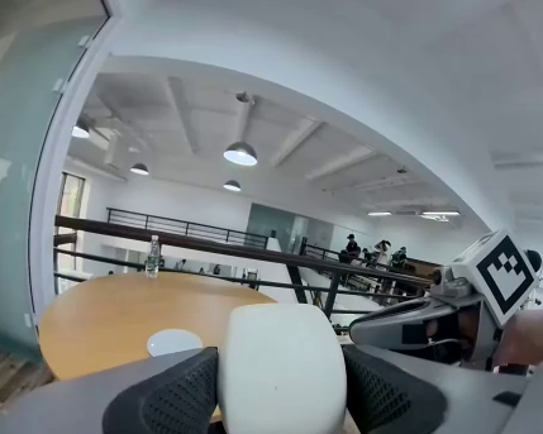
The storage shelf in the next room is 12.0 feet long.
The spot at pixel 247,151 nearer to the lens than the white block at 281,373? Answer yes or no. no
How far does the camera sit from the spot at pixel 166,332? About 47 cm.
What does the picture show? A gripper holds a white object near a round-cornered wooden-looking table with a clear bottle on it, beside a railing in a large white indoor space with hanging lamps.
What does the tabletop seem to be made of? It seems to be made of wood.
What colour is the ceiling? White
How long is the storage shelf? The storage shelf is 12.0 feet long.
